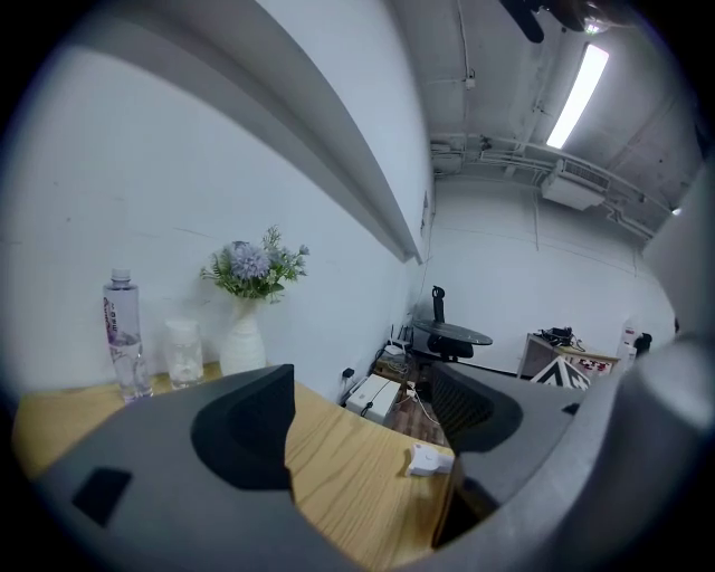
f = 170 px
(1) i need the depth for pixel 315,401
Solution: That's 316 mm.
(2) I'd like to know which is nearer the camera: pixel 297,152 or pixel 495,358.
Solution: Pixel 297,152 is nearer.
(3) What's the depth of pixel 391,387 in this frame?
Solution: Roughly 1120 mm.
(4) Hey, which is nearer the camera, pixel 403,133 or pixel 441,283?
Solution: Looks like pixel 403,133.
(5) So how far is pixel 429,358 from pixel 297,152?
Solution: approx 2866 mm
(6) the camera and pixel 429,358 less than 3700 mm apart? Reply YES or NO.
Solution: YES
